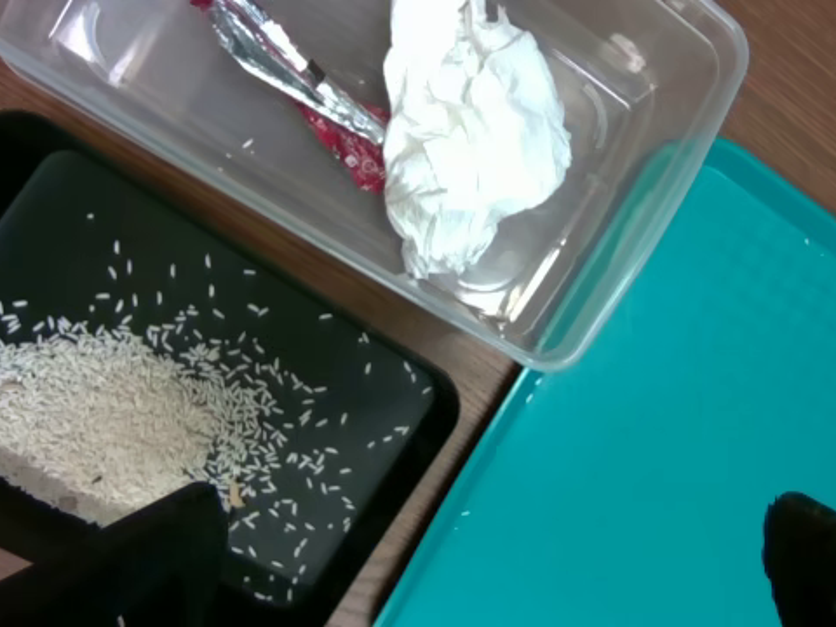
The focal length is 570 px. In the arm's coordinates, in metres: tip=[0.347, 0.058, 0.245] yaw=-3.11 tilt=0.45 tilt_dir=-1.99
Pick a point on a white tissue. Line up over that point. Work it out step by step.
White tissue: pixel (479, 138)
Going straight down, the gripper lands at: (411, 351)
Offset right in the picture ≈ 0.033 m
Offset up in the picture ≈ 0.116 m
Picture right, in the arm's axes = (cos(yaw), sin(yaw)) = (cos(-3.11), sin(-3.11)) = (-1.000, -0.032)
Picture up, in the arm's axes = (-sin(yaw), cos(yaw)) = (0.032, -1.000)
Move = offset right × picture right + offset up × picture up = 0.033 × (-1.000, -0.032) + 0.116 × (0.032, -1.000) = (-0.029, -0.117) m
Goal = tip + move = (0.347, 0.058) + (-0.029, -0.117) = (0.318, -0.059) m
Distance to move = √((-0.029)² + (-0.117)²) = 0.121 m
Lined up before moving (within 0.02 m)? 0.121 ≥ 0.02, so no
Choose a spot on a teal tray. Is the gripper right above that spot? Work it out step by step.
Teal tray: pixel (777, 377)
Going straight down, the gripper lands at: (411, 351)
Offset right in the picture ≈ 0.250 m
Offset up in the picture ≈ -0.022 m
Picture right, in the arm's axes = (cos(yaw), sin(yaw)) = (cos(-3.11), sin(-3.11)) = (-1.000, -0.032)
Picture up, in the arm's axes = (-sin(yaw), cos(yaw)) = (0.032, -1.000)
Move = offset right × picture right + offset up × picture up = 0.250 × (-1.000, -0.032) + (-0.022) × (0.032, -1.000) = (-0.251, 0.014) m
Goal = tip + move = (0.347, 0.058) + (-0.251, 0.014) = (0.096, 0.072) m
Distance to move = √((-0.251)² + 0.014²) = 0.251 m
Lined up (within 0.02 m)? 0.251 ≥ 0.02, so no
